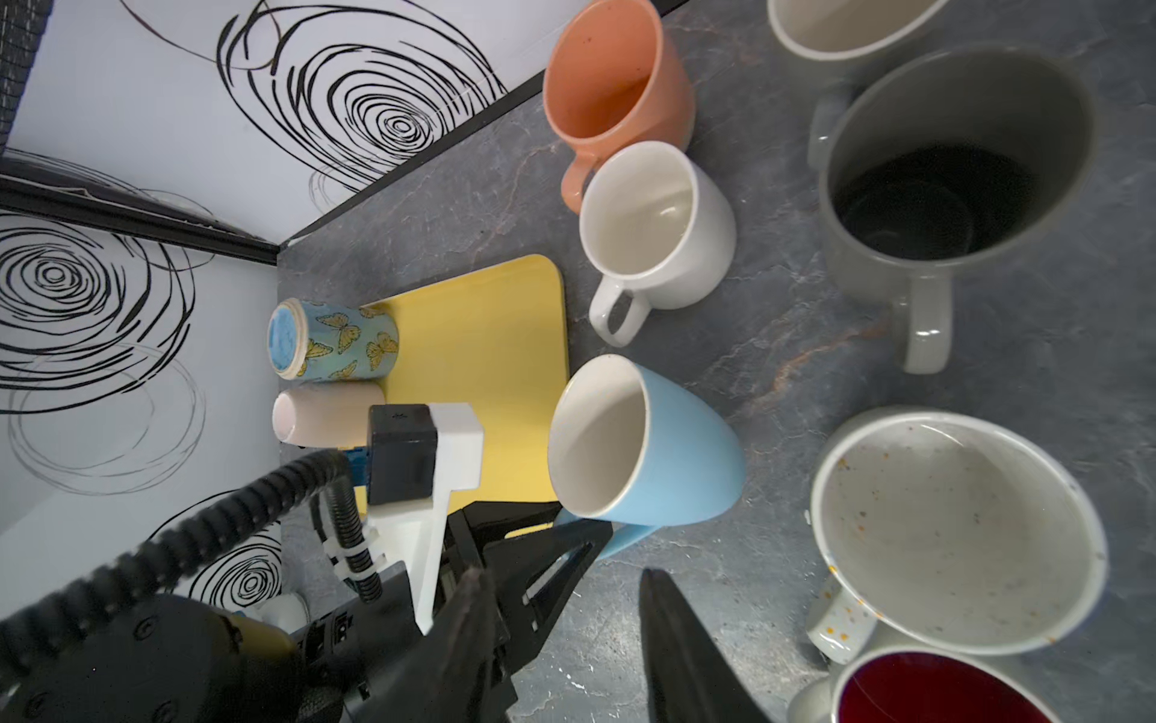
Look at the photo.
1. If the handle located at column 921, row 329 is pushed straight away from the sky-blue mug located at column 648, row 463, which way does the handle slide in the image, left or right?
Right
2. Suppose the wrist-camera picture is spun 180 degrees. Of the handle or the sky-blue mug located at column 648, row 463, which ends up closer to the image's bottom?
The handle
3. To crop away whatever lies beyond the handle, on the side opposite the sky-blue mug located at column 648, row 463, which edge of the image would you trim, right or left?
Right
